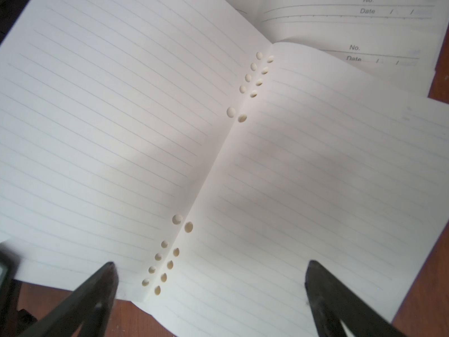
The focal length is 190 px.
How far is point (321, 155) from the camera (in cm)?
14.5
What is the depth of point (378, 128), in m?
0.135
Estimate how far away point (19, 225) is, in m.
0.132
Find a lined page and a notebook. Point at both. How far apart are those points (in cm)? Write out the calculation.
Lined page: pixel (348, 164), depth ≈ 13.9 cm
Notebook: pixel (192, 152), depth ≈ 16.0 cm
Offset in the image plane ≈ 11.8 cm
Depth offset = 16.0 − 13.9 = 2.1 cm
Straight-line distance = √(offset in the image plane² + depth offset²) = √(11.8² + 2.1²) = 12.0 cm
